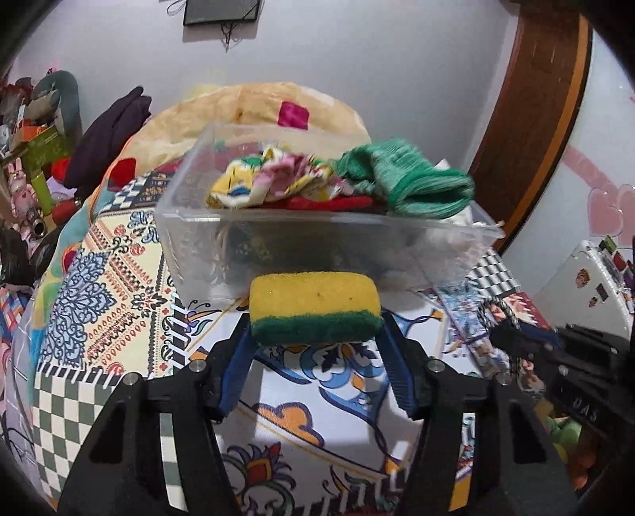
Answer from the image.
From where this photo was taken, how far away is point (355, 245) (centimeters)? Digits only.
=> 14.1
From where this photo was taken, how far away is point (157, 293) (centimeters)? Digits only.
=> 14.7
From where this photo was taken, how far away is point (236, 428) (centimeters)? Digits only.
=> 10.1
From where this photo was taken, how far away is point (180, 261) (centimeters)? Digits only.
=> 11.9
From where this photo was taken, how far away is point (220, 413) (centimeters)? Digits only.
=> 6.0
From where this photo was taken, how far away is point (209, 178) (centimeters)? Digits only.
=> 20.3
